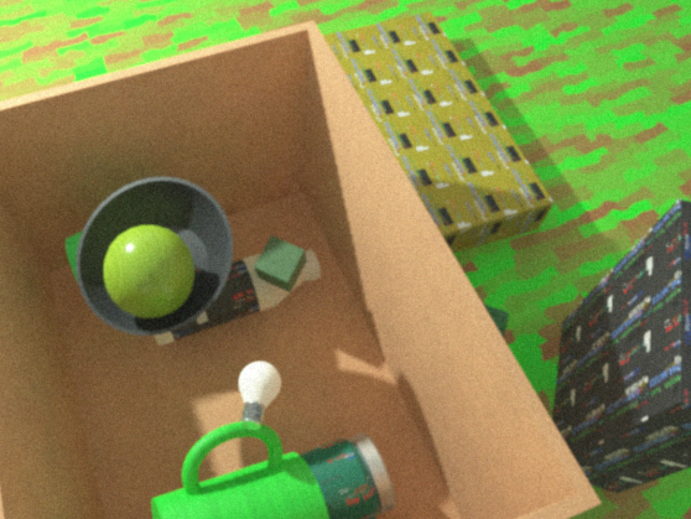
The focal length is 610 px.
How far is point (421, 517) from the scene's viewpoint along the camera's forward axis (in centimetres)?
51.7

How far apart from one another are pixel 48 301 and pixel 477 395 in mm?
403

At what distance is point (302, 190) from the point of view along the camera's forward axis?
0.68 meters

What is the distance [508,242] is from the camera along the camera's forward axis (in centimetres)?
67.1

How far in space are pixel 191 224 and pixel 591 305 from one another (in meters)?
0.36

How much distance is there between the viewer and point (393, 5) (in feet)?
2.81

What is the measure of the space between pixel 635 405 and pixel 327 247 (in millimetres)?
330

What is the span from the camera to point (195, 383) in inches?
21.97

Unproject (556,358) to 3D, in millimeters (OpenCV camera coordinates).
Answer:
(204, 97, 606)

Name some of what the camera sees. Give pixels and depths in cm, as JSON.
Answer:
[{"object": "block", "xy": [280, 264], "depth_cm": 53.1}, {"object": "box", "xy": [442, 130], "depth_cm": 67.9}]

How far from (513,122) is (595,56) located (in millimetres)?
170

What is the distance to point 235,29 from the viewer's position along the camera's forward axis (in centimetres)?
81.1

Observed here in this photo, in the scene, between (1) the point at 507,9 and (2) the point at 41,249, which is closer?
(2) the point at 41,249

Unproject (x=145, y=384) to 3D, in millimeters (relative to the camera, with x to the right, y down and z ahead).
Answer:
(-189, 118, 553)

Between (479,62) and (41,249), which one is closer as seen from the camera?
(41,249)

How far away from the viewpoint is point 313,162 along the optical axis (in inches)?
23.62

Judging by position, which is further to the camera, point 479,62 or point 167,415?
point 479,62

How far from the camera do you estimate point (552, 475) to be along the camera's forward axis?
34.6 centimetres
